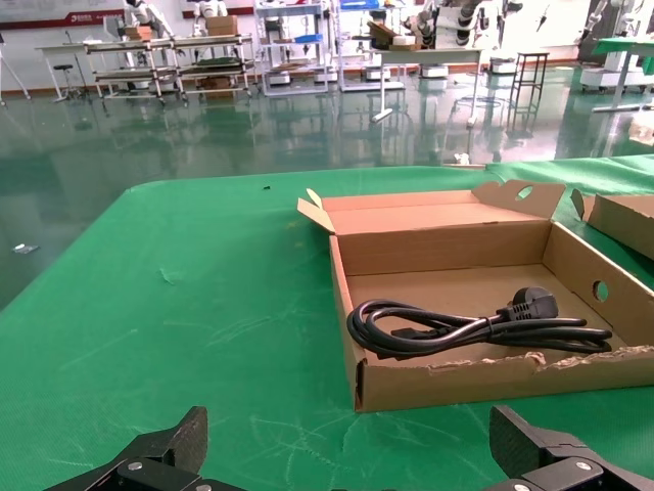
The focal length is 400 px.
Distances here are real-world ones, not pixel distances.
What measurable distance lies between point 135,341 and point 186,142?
11.007 feet

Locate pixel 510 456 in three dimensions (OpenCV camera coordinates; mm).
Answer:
(59, 67, 125)

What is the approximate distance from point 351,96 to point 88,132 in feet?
9.121

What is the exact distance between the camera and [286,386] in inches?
12.42

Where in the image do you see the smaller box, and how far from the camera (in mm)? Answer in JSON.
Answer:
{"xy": [479, 385], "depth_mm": 283}

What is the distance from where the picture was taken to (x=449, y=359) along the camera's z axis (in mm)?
334

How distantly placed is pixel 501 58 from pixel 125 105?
4346mm

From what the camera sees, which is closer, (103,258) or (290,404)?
(290,404)

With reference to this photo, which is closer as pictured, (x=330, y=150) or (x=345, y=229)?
(x=345, y=229)

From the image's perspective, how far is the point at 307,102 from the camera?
446.8 cm

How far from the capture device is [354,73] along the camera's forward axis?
4.873 m

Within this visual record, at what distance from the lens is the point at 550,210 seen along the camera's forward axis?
1.528 ft

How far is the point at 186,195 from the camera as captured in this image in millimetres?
691

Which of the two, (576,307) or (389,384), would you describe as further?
(576,307)

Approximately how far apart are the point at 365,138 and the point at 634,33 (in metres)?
2.978

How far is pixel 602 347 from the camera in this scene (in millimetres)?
325

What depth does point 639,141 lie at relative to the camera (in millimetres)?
2950

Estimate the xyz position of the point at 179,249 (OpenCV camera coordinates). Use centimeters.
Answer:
(-19.1, 0.7, 52.8)
